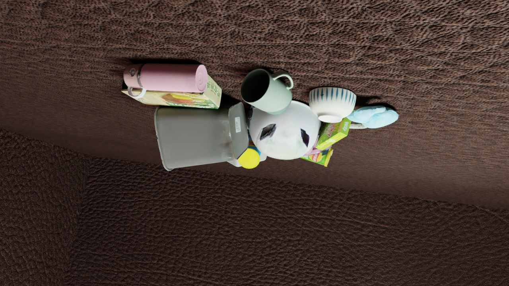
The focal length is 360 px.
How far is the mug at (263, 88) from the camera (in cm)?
84.9
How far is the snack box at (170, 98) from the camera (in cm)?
96.7
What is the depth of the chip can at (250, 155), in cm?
123.7
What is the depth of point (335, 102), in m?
0.88
